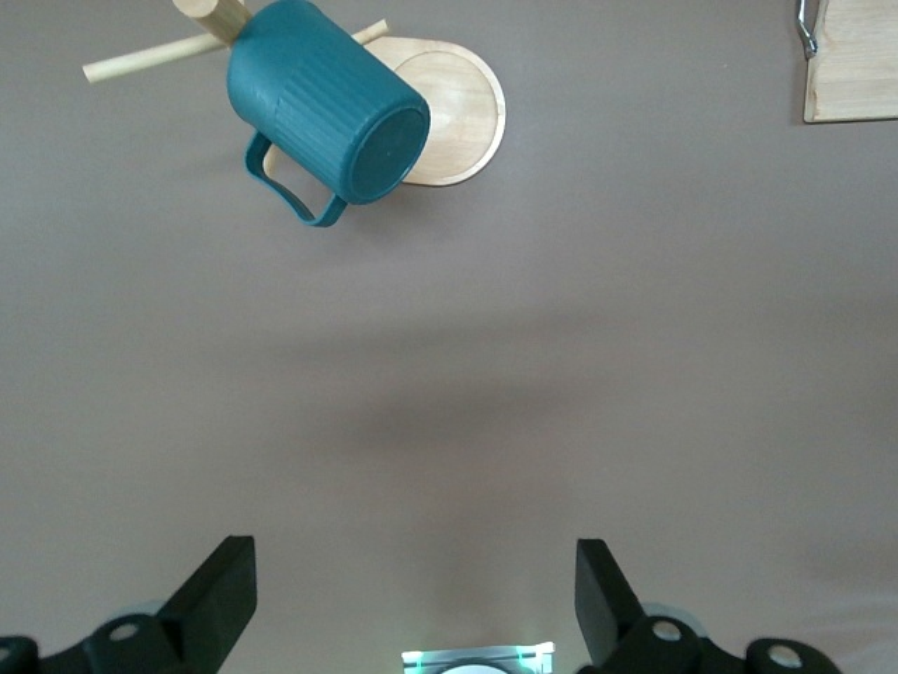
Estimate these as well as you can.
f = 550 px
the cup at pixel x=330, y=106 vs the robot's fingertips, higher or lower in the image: higher
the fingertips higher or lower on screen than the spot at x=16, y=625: higher
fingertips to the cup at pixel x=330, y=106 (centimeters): 24.8
